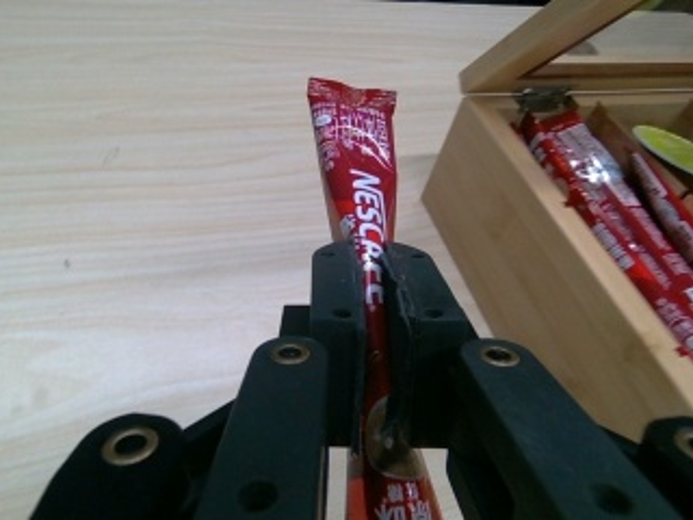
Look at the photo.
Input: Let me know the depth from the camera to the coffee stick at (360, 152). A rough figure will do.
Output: ~104 millimetres.
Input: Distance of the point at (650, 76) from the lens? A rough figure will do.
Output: ~264 millimetres.
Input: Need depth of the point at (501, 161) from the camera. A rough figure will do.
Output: ~221 millimetres.
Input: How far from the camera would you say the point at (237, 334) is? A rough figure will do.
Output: ~218 millimetres.
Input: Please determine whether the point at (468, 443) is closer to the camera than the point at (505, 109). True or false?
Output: True.
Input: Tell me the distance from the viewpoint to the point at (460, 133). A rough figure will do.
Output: ~250 millimetres.
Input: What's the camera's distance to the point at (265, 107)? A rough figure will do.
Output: ~330 millimetres.
